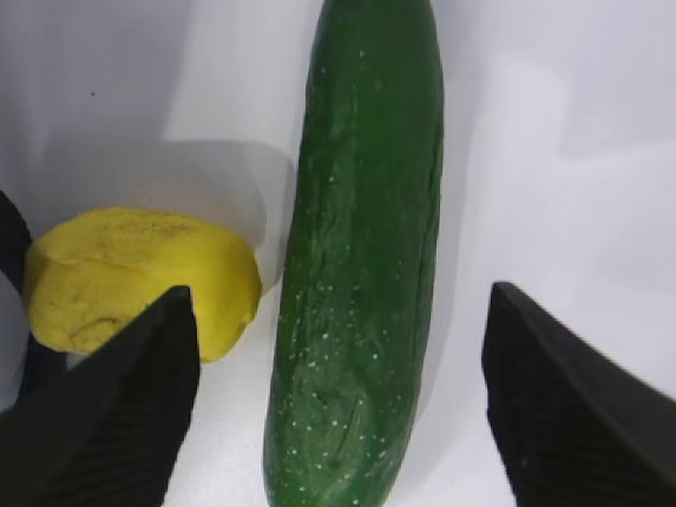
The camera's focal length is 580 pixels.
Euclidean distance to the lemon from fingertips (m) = 0.06
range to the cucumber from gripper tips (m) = 0.03
